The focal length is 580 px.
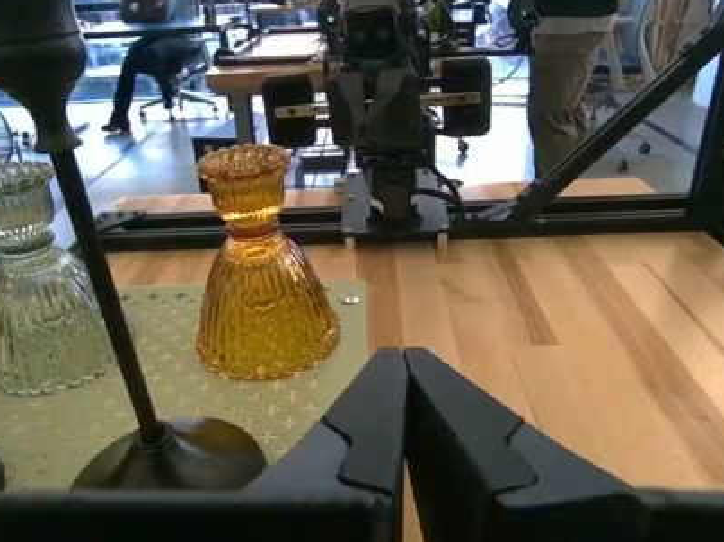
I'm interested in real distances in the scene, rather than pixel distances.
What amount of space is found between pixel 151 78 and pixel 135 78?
0.277 meters

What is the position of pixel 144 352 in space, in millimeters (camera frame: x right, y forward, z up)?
(-109, 288, -41)

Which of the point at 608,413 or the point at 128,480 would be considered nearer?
the point at 128,480

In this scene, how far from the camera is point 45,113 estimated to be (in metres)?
0.135

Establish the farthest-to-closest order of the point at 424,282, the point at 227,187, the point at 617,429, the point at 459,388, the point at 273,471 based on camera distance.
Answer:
the point at 424,282, the point at 617,429, the point at 227,187, the point at 459,388, the point at 273,471

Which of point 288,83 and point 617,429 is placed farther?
point 288,83

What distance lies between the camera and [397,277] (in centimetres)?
62.8

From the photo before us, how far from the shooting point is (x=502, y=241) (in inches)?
27.57

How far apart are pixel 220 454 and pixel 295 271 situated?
0.098 m

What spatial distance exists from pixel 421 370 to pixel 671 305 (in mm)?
547

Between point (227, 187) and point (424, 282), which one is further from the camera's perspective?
point (424, 282)

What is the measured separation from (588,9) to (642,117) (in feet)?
5.585

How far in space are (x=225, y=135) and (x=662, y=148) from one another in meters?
2.590

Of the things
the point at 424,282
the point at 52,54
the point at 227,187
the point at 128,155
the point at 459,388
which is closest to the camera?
the point at 459,388

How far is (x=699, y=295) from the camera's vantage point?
22.57 inches

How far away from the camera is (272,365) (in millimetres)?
262

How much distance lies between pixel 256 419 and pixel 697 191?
640 mm

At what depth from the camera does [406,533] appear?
349 millimetres

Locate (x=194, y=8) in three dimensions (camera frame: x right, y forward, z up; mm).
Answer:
(-1082, 3742, 1702)

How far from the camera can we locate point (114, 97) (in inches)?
155.57

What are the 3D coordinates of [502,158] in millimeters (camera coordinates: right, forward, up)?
(784, 3282, 629)

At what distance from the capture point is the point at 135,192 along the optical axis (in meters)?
3.116

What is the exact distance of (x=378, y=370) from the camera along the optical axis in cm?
9.4
